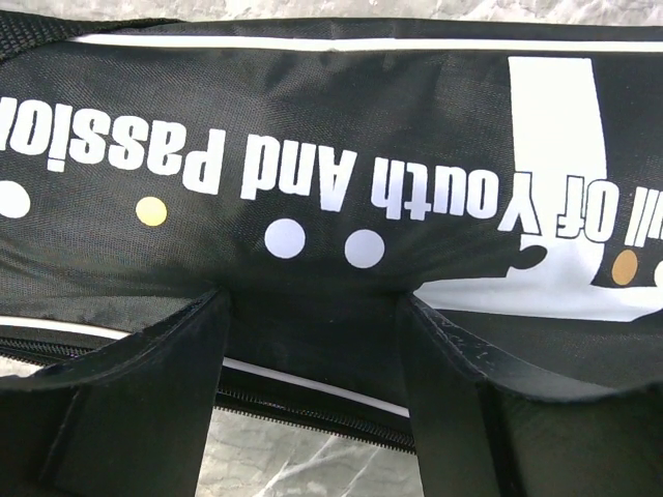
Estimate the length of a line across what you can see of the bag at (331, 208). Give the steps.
Actual size ≈ 15.0 cm
Endpoints: (331, 20), (331, 432)
Size in the image = 432 - 20 = 412 px
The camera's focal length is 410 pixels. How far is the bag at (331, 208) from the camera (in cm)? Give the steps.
Distance from the camera = focal length · actual size / size in the image = 410 · 15.0 / 412 = 14.9 cm
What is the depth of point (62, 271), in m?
0.138
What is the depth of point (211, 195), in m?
0.136
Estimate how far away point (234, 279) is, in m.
0.142
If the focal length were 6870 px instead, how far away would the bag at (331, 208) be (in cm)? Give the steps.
Distance from the camera = focal length · actual size / size in the image = 6870 · 15.0 / 412 = 250.1 cm
